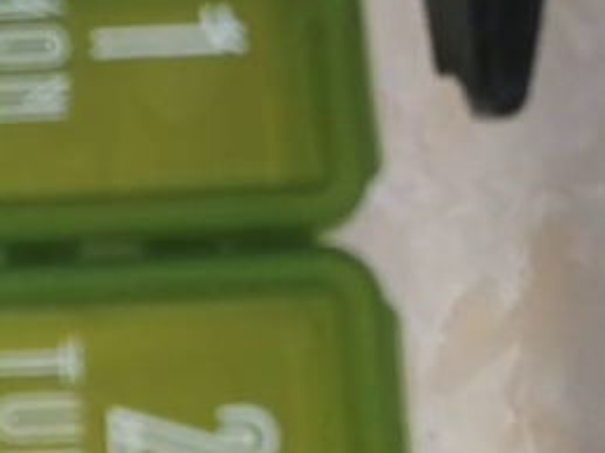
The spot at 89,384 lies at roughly 0.086 meters from the camera.
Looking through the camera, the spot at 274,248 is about 0.092 meters away.
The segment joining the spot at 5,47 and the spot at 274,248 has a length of 0.026 meters.
